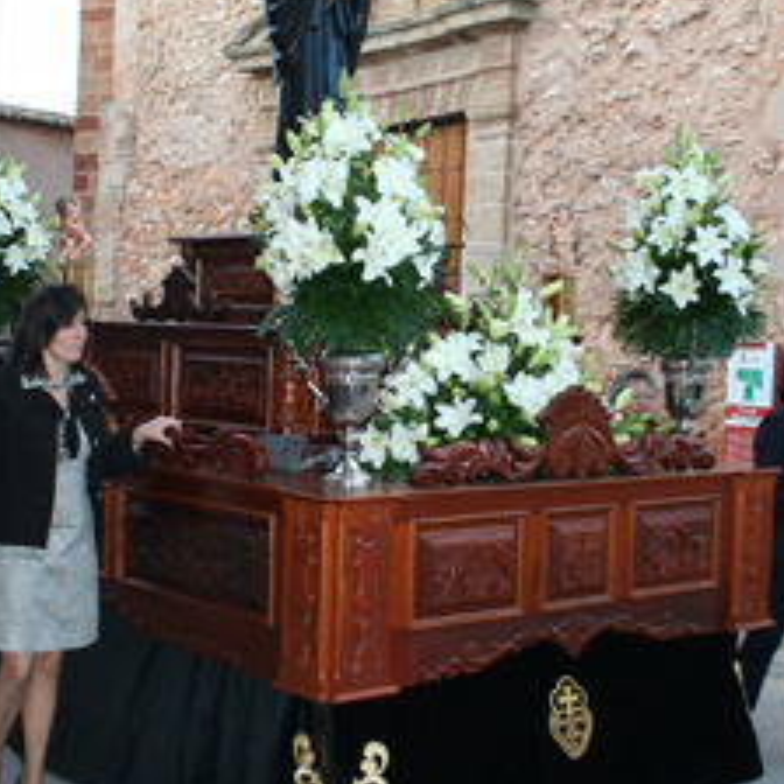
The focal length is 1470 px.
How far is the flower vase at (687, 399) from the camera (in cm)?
615.6
